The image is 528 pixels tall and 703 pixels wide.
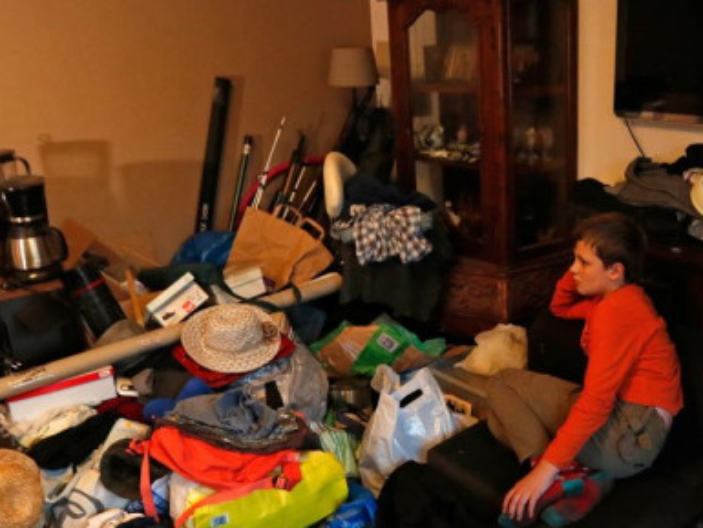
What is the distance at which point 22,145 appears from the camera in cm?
269

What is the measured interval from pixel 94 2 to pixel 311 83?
39.6 inches

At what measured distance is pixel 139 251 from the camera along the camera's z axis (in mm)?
2973

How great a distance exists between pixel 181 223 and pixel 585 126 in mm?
1626

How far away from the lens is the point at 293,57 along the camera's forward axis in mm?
3306

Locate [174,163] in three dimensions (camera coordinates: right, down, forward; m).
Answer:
(-0.71, -0.41, 3.07)

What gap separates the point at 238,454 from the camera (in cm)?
207

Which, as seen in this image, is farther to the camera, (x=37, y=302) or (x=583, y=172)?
(x=583, y=172)

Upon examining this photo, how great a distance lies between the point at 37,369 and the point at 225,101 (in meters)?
1.39

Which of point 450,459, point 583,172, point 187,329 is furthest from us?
point 583,172

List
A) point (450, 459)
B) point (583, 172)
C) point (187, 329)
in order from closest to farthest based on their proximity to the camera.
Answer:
1. point (450, 459)
2. point (187, 329)
3. point (583, 172)

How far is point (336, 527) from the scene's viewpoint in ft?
6.41

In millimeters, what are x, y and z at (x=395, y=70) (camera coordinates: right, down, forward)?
(164, -734, 2902)

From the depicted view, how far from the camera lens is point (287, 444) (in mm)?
2132

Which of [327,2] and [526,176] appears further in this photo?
[327,2]

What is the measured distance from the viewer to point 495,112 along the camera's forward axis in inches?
102

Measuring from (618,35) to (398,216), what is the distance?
943 mm

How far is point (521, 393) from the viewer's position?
2.09m

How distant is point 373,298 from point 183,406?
0.85 metres

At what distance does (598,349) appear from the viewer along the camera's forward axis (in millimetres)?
1786

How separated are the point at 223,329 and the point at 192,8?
1402mm

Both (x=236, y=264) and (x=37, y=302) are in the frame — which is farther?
(x=236, y=264)

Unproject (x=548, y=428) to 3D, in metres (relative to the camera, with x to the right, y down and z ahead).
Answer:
(0.51, 0.43, 2.04)
